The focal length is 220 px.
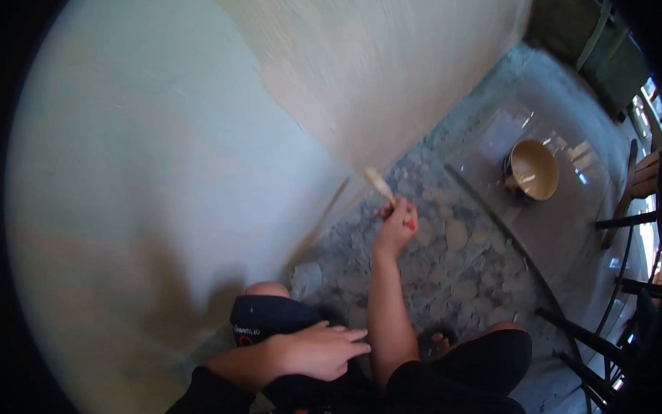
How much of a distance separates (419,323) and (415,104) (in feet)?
2.06

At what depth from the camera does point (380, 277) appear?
1.250 ft

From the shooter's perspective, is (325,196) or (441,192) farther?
(441,192)

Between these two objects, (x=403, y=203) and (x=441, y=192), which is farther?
(x=441, y=192)

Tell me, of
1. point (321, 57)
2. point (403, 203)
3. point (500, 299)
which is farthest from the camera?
point (500, 299)

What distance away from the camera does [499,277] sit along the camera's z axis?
498mm

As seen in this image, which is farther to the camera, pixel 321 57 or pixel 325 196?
pixel 325 196

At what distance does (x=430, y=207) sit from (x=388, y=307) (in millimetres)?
365

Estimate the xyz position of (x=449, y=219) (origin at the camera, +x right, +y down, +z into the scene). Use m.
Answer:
(0.350, 0.040, 0.583)

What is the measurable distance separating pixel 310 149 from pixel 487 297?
0.65 m

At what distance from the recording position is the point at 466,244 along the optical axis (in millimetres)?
559

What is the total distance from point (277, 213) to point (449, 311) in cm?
56.9

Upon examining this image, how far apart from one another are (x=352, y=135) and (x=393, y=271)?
0.27 meters

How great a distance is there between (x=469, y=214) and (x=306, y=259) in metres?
0.54

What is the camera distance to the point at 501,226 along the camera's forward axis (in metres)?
0.52

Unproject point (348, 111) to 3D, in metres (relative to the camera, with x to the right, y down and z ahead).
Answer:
(0.027, -0.154, 0.329)

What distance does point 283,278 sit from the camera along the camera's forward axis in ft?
2.31

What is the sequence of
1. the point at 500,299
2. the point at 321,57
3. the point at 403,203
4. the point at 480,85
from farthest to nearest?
the point at 480,85 → the point at 500,299 → the point at 403,203 → the point at 321,57

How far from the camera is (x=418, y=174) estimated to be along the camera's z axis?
0.64 meters

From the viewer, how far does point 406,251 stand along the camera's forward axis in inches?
24.32

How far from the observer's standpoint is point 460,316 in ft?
1.72

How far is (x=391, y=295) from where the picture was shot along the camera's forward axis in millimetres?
370

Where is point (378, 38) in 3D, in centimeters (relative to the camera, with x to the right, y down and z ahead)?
(6.5, -24.0, 23.8)
